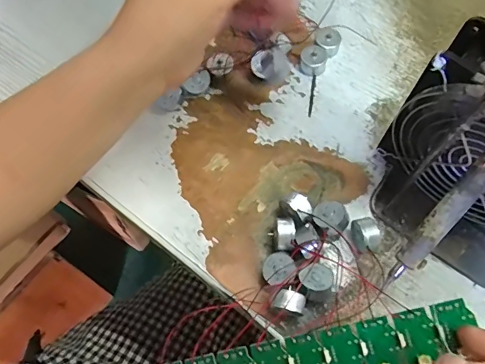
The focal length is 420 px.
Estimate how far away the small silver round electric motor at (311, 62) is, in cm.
37.2
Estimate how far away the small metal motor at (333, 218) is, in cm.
31.2
